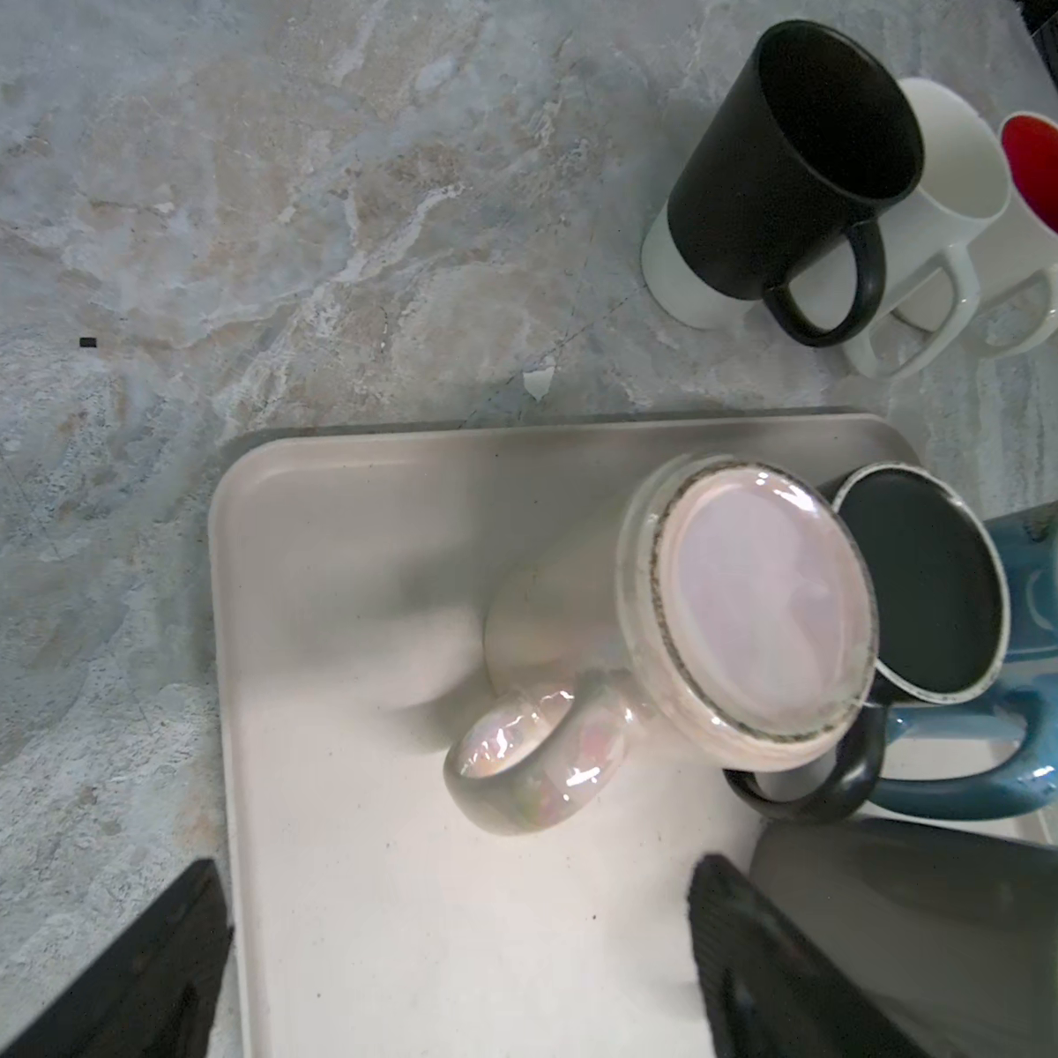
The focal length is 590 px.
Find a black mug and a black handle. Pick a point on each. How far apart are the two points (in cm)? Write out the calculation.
Black mug: pixel (935, 563), depth ≈ 21.3 cm
Black handle: pixel (864, 233), depth ≈ 26.3 cm
Offset in the image plane ≈ 13.6 cm
Depth offset = 26.3 − 21.3 = 5.0 cm
Total distance = √(offset in the image plane² + depth offset²) = √(13.6² + 5.0²) = 14.5 cm
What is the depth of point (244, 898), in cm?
21.1
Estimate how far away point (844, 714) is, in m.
0.162
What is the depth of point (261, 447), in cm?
25.3
